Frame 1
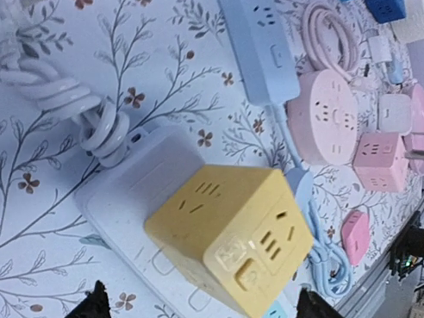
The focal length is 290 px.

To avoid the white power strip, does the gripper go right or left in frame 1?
right
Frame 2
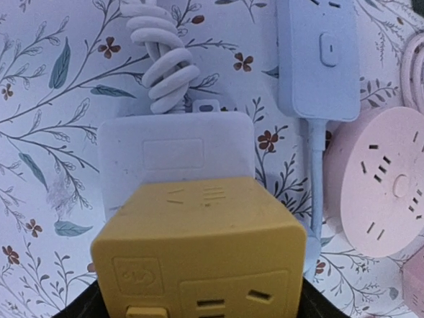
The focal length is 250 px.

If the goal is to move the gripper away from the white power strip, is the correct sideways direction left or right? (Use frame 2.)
right
